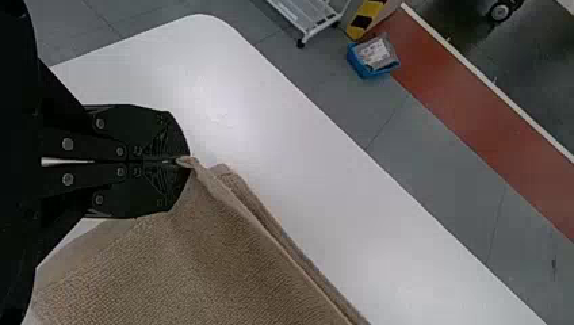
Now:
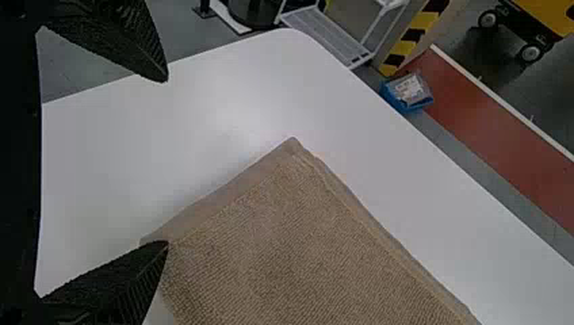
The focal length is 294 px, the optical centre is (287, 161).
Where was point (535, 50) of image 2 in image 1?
[504, 9]
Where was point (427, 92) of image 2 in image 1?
[393, 56]
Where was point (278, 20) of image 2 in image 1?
out of view
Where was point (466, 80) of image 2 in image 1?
[435, 41]
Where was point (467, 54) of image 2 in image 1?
[438, 14]
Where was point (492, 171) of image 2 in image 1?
[453, 135]
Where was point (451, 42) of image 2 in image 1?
[422, 1]
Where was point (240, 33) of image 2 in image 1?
out of view
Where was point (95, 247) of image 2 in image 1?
out of view
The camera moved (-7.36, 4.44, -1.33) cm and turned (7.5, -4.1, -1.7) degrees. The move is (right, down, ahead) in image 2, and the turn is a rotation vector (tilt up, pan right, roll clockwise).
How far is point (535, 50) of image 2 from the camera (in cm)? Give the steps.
In image 1: (504, 9)
Lens distortion: small
Corrected for the turn = (504, 9) rotated by (-7.5, 4.1, 1.7) degrees = (529, 55)
Parallax in x = 529 - 535 = -6 px, too small to triangulate
Depth by eye ≈ 293.6 cm
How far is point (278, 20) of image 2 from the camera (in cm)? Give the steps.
In image 1: out of view, so can't triangulate
Depth by eye ≈ 179.2 cm
